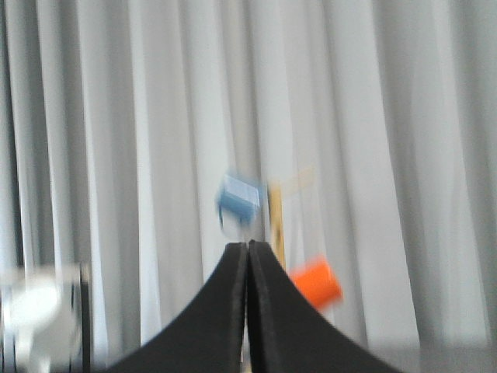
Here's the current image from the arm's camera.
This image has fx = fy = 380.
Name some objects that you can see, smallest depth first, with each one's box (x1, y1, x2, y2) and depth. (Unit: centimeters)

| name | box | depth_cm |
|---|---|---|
| orange cylinder | [290, 256, 342, 309] | 59.5 |
| wooden stick | [268, 183, 286, 270] | 62.2 |
| black post | [80, 265, 91, 373] | 63.1 |
| white curtain | [0, 0, 497, 362] | 85.7 |

